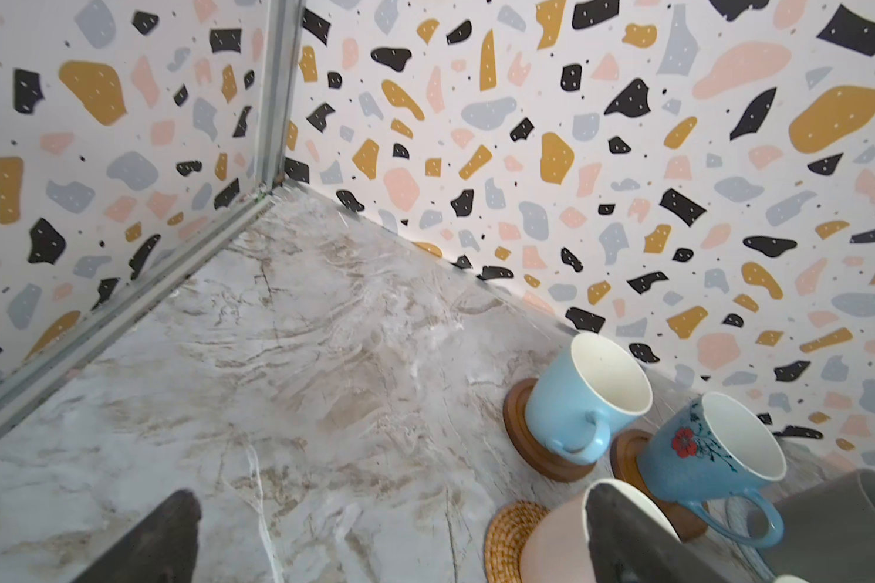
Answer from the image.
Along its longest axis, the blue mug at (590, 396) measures 0.119m.
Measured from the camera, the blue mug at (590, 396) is 0.341m away.
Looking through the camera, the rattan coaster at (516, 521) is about 0.355m away.
